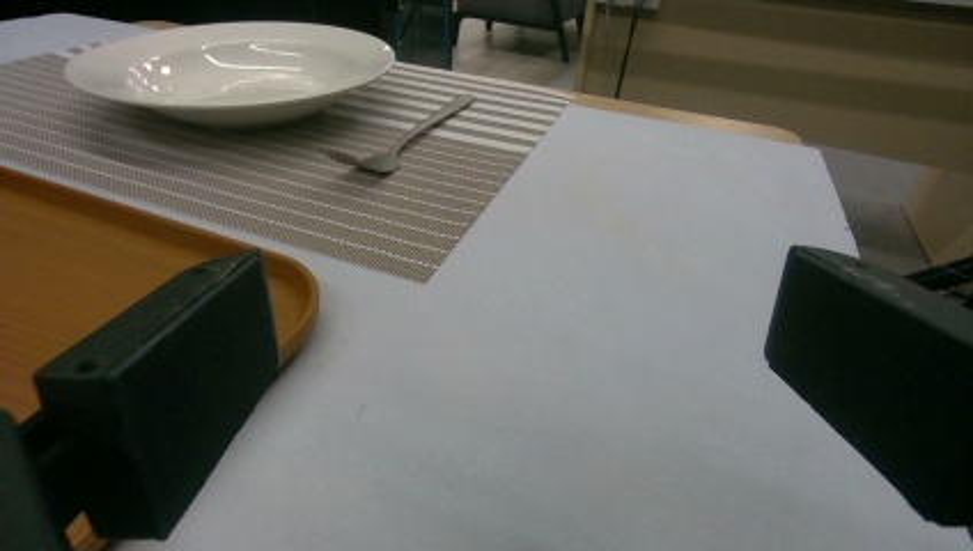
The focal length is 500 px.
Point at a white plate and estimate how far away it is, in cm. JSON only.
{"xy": [228, 74], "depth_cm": 40.2}
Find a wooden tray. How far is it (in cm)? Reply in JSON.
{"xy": [92, 251], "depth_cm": 21.8}
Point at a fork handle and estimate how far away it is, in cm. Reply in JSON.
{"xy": [464, 99], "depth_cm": 40.9}
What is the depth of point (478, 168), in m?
0.312
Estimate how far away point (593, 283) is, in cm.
22.6
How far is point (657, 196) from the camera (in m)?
0.297
